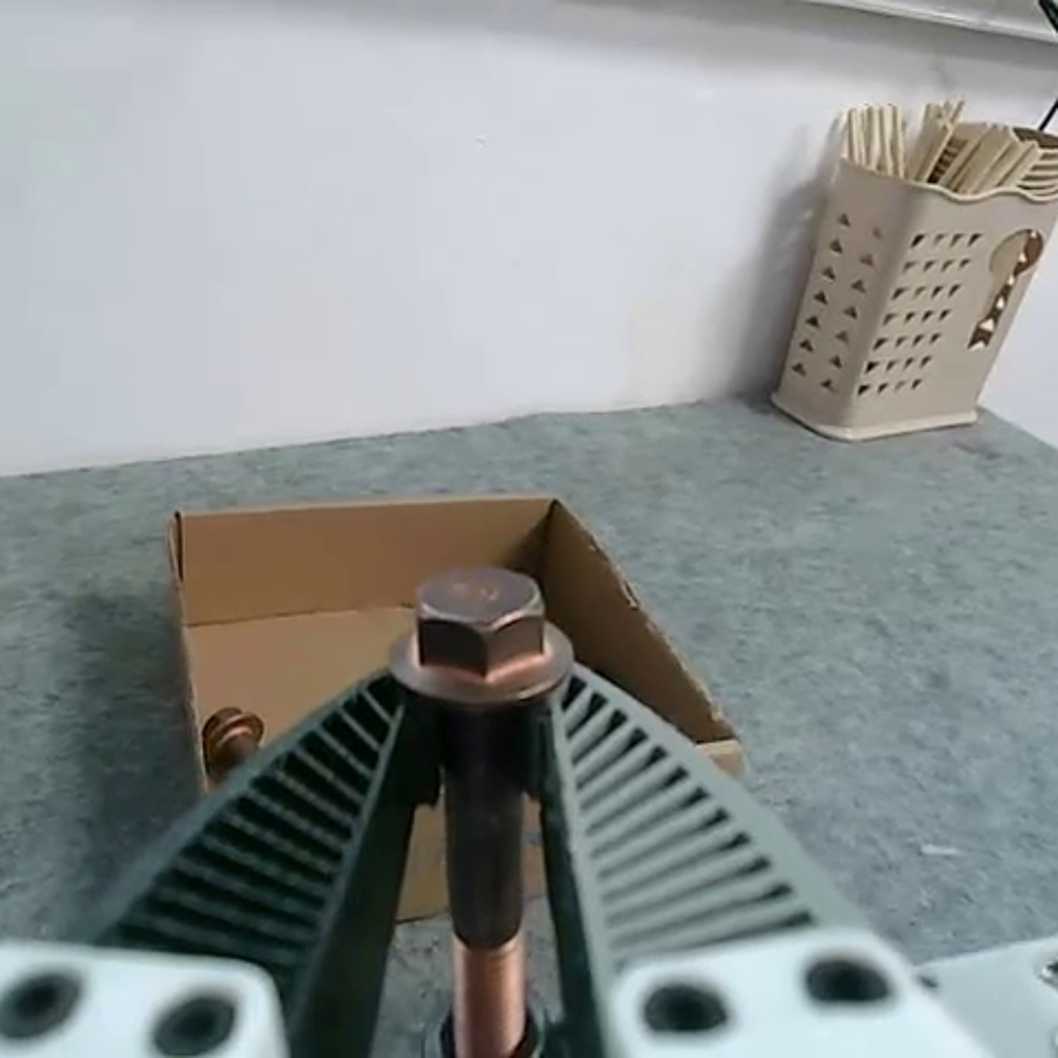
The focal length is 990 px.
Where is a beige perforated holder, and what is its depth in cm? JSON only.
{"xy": [915, 287], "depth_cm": 58.1}
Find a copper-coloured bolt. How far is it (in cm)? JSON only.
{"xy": [479, 624], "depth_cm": 11.7}
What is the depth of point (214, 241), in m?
0.456
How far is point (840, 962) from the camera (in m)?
0.077
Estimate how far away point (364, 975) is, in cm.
10.0
